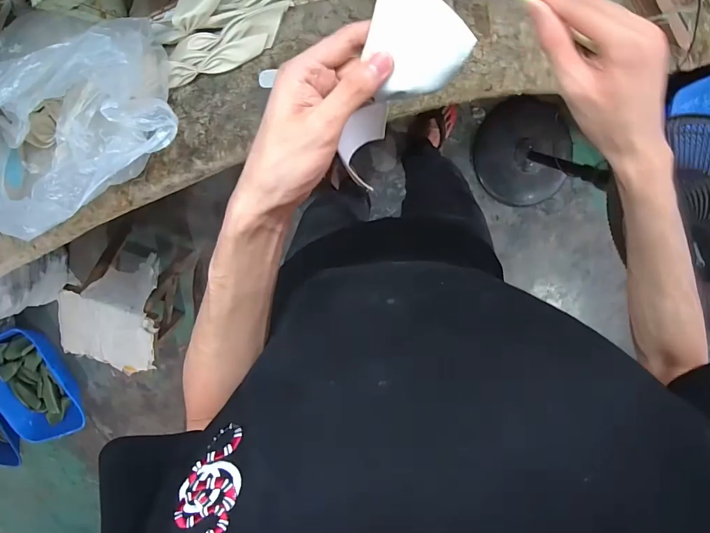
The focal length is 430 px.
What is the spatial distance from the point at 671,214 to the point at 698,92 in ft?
4.289

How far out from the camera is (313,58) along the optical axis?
0.809 feet

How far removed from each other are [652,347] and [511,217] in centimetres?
122.0

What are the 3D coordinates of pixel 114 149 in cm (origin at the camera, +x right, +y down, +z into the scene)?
(-36.1, -16.7, 54.5)

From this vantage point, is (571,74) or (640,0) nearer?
(571,74)

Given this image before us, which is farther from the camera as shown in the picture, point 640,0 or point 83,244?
point 83,244

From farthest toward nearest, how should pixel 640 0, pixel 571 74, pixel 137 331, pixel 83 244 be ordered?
1. pixel 83 244
2. pixel 137 331
3. pixel 640 0
4. pixel 571 74

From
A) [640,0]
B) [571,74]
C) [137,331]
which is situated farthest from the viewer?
[137,331]

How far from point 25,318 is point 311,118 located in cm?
186.2

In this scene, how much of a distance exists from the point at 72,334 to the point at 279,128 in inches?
44.71

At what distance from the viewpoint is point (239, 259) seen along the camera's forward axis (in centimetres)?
30.3

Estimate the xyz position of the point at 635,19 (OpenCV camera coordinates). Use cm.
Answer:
(16.8, -15.7, 19.2)

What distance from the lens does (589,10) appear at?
20.0cm

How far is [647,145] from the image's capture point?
22.7 centimetres

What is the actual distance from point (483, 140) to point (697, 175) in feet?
3.181

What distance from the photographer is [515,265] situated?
1554mm

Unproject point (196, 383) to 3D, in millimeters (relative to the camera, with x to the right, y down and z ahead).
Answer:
(-148, 105, 367)

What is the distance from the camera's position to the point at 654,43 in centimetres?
19.2

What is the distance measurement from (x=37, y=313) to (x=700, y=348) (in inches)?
80.96

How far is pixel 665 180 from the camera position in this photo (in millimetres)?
242

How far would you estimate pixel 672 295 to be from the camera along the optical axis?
28.6 cm

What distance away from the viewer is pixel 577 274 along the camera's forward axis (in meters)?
1.631

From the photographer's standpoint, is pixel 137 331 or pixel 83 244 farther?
pixel 83 244
